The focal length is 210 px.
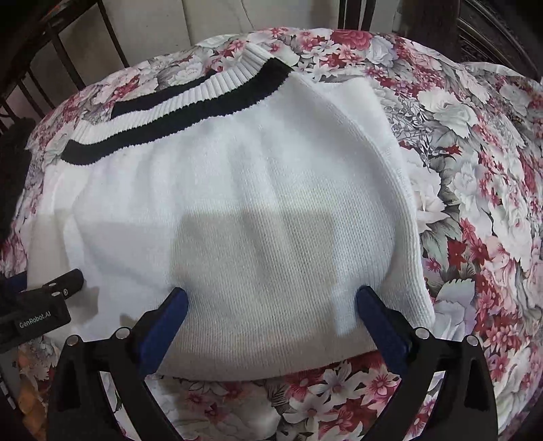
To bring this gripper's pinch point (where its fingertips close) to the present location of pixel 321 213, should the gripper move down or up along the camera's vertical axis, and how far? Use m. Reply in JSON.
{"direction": "up", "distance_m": 0.046}

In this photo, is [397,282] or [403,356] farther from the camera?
[397,282]

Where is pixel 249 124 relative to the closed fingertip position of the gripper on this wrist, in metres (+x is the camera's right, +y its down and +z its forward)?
(-0.017, -0.112, 0.006)

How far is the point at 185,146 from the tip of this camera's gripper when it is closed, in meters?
0.12

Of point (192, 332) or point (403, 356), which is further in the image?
point (192, 332)

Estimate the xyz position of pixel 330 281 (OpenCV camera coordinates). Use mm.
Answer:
(29, 26, 100)

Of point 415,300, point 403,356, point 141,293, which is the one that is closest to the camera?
point 403,356

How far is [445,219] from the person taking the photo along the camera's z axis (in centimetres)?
11.1

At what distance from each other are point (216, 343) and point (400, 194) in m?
0.13

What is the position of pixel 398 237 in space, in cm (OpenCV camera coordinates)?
(6.7, 0.4, 9.6)

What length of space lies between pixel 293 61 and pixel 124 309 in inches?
10.37

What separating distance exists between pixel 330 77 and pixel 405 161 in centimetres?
11.5

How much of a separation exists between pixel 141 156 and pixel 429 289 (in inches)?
8.85

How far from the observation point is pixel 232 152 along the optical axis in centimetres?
12.6

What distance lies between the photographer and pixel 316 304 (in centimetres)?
9.8

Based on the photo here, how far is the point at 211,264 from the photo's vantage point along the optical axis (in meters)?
0.11

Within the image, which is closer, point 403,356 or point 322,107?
point 403,356

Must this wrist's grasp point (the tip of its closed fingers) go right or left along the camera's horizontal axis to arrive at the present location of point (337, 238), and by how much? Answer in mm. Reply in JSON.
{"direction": "right", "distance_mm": 33}

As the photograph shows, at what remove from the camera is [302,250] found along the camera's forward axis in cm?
10.6

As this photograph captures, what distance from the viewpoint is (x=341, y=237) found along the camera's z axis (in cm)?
10.4

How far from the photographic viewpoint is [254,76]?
0.14 metres

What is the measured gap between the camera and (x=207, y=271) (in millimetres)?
108

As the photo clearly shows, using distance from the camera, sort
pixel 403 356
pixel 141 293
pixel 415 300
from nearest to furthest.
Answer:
pixel 403 356 → pixel 415 300 → pixel 141 293

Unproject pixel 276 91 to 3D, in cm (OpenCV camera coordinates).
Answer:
(0.3, -10.8, 13.7)

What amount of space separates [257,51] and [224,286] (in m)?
0.20

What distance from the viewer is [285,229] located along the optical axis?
0.11m

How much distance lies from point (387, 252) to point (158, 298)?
13.1 centimetres
